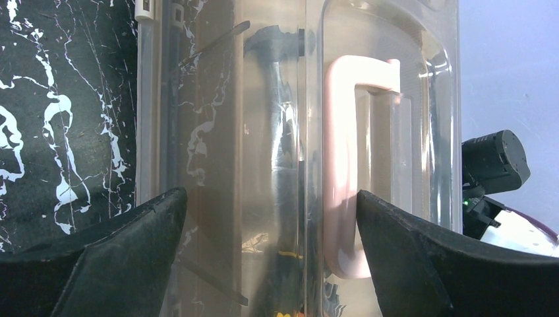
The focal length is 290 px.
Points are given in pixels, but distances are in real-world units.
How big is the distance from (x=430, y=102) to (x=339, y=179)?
10.6 centimetres

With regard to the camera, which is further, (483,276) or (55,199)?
(55,199)

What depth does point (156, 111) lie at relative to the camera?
6.32 inches

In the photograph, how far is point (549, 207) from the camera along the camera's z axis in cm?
56.5

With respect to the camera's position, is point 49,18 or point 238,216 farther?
point 49,18

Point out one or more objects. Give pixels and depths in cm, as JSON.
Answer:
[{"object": "lid", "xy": [283, 132], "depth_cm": 12.0}]

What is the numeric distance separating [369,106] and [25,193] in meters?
0.27

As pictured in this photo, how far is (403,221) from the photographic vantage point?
9.9 centimetres

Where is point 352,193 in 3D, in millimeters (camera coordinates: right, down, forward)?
(37, 15, 134)

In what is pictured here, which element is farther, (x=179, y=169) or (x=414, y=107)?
(x=414, y=107)

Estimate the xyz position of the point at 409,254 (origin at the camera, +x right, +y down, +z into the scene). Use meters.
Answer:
(0.044, 0.030, 0.092)

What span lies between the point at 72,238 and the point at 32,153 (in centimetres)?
20.6

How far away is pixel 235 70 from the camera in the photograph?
0.12 m

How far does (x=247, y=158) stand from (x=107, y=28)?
239mm

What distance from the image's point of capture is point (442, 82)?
0.20m

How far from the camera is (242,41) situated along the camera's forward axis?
11.6cm

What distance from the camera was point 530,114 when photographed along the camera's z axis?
0.55m

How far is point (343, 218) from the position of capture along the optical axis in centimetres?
13.2
